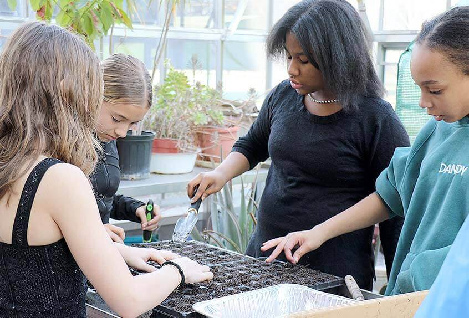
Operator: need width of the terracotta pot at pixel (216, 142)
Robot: 0.22 meters
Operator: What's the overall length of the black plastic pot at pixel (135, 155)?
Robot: 0.23 meters
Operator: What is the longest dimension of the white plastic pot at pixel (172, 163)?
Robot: 0.23 meters
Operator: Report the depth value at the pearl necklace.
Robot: 3.39 meters
